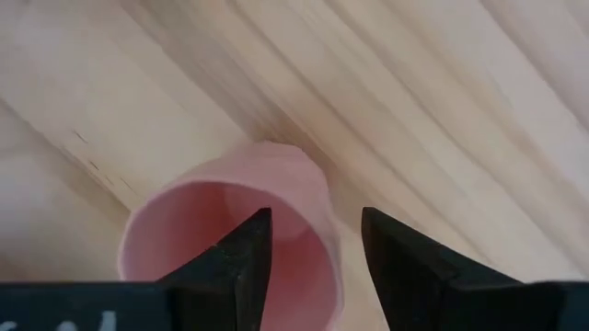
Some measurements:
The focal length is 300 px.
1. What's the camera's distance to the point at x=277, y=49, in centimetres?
18.1 cm.
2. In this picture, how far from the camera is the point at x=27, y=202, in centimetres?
24.1 cm.
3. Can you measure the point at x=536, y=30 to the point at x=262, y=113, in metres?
0.159 m.
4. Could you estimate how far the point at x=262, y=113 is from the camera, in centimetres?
19.4 cm.
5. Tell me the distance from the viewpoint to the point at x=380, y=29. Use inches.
6.7 in.
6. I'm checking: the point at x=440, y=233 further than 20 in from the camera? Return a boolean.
False
